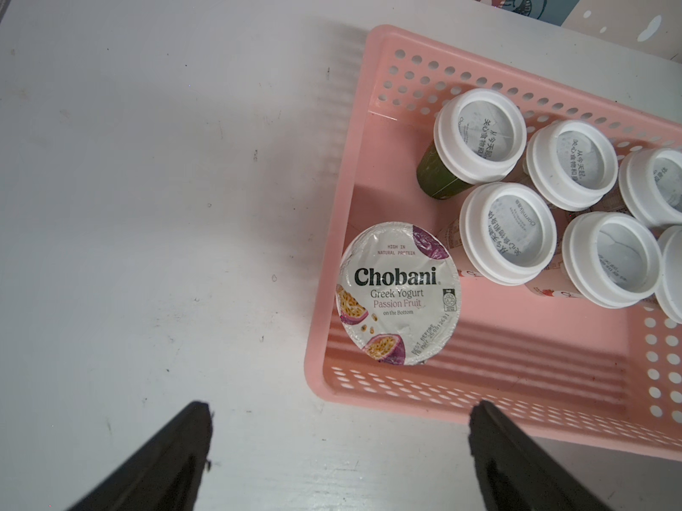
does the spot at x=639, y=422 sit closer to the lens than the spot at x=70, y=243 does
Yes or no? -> no
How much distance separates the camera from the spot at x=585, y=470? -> 10.5 inches
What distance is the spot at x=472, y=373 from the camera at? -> 10.3 inches
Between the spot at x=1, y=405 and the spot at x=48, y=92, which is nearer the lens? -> the spot at x=1, y=405
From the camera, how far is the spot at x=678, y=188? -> 9.9 inches
